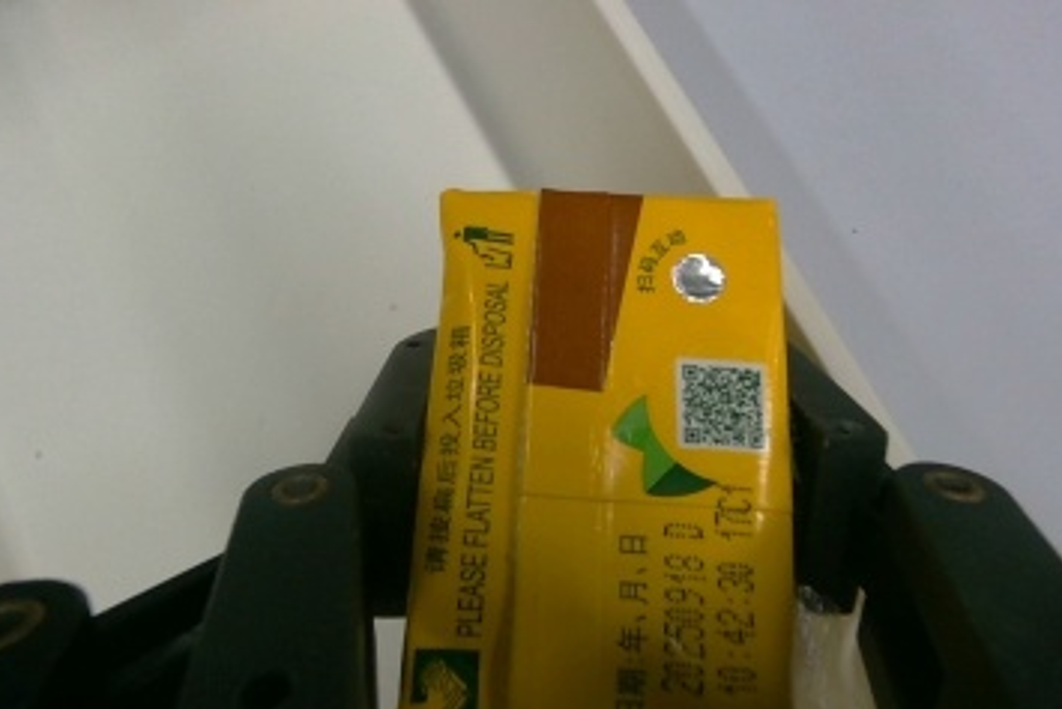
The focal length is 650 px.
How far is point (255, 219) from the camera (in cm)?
19.3
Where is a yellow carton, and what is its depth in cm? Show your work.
Location: (599, 605)
Edge pixels: (426, 451), (788, 460)
Apparent size = √((788 − 426)² + (460 − 451)²) = 362 px
Real size ≈ 4.2 cm
Distance = focal length × real size ÷ apparent size = 650 × 4.2 ÷ 362 = 7.5 cm
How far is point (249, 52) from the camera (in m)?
0.204
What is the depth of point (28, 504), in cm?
17.9
